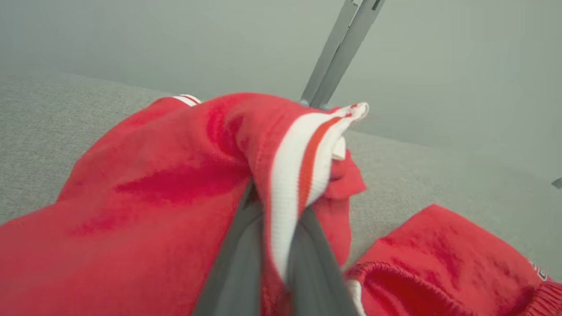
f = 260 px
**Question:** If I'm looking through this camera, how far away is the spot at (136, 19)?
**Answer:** Approx. 458 mm.

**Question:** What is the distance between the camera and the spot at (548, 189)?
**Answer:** Approx. 450 mm.

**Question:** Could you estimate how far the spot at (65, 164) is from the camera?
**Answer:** Approx. 173 mm.

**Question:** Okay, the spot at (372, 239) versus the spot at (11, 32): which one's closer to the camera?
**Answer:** The spot at (372, 239).

